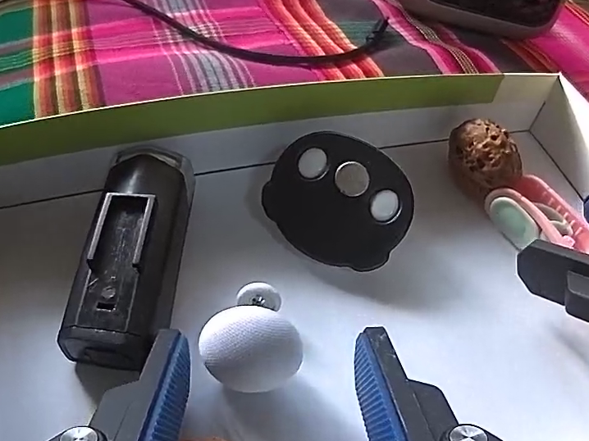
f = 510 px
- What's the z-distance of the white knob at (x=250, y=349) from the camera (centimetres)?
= 11.8
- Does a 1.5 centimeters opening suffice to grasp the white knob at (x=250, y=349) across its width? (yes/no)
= No.
